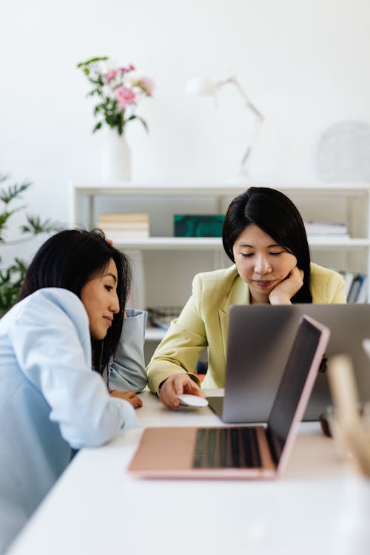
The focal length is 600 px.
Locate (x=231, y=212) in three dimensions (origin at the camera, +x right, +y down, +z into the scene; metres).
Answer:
(0.13, -0.18, 1.65)

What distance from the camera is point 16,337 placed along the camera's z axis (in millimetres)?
1050

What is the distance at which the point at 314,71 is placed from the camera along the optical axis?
305cm

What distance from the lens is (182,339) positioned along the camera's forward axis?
5.47 ft

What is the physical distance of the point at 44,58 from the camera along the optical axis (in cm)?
305

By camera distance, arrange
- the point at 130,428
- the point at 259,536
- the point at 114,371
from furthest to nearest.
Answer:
the point at 114,371
the point at 130,428
the point at 259,536

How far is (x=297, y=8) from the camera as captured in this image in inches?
119

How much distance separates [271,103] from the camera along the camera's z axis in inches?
120

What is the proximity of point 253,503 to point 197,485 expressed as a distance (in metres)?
0.09

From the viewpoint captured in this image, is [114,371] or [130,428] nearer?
[130,428]

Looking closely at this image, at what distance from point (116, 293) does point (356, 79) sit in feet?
7.11

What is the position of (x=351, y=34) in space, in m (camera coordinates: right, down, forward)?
(0.83, -1.22, 3.04)

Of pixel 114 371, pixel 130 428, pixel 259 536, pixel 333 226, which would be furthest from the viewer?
pixel 333 226

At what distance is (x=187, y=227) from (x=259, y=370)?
1.82m

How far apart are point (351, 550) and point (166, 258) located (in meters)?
2.50

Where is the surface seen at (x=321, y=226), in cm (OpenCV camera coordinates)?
(63, -24, 281)

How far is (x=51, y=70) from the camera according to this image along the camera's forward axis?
10.0 ft

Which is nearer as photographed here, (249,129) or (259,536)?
(259,536)

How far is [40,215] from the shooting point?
3.07 metres

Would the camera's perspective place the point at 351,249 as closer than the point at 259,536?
No

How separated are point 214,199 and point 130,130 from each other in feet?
1.80

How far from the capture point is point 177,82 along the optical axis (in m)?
3.04

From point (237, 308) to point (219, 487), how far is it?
1.03 ft
